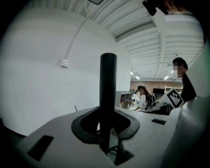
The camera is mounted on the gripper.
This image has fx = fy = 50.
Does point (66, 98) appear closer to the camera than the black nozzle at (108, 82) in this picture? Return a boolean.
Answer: False
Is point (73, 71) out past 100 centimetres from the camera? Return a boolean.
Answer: False
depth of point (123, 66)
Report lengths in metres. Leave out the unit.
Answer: 1.45
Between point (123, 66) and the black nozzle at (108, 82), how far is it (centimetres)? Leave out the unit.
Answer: 158
